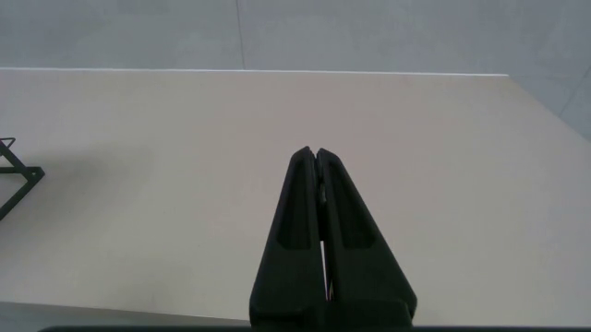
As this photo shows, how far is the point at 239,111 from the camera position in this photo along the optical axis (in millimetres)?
567

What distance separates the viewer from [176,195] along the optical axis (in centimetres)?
39.6

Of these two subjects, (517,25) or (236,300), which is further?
(517,25)

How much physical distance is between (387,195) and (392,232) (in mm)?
57

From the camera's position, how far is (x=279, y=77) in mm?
697

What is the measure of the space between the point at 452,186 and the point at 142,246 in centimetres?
38.8

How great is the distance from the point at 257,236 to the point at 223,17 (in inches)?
21.29

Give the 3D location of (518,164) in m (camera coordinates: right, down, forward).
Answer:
(0.322, 0.000, 0.424)

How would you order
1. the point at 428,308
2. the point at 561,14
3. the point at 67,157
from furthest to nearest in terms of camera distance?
the point at 561,14
the point at 67,157
the point at 428,308

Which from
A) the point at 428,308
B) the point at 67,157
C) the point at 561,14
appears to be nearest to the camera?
the point at 428,308

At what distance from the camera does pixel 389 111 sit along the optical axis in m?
0.551

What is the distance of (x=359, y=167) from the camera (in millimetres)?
425

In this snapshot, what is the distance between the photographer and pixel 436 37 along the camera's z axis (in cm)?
67.7

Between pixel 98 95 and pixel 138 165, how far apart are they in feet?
0.984

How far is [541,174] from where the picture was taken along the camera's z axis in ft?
1.346

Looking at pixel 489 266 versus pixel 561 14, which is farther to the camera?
pixel 561 14

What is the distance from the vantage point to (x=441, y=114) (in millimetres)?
535

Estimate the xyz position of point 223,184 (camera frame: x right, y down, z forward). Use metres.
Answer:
(-0.094, 0.027, 0.409)

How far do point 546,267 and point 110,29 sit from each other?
905 millimetres

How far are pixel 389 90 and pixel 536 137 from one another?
26.5 centimetres

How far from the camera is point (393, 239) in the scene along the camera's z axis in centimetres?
33.7

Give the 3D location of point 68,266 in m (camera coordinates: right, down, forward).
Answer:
(-0.239, 0.108, 0.316)

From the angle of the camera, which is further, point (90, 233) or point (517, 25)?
point (517, 25)
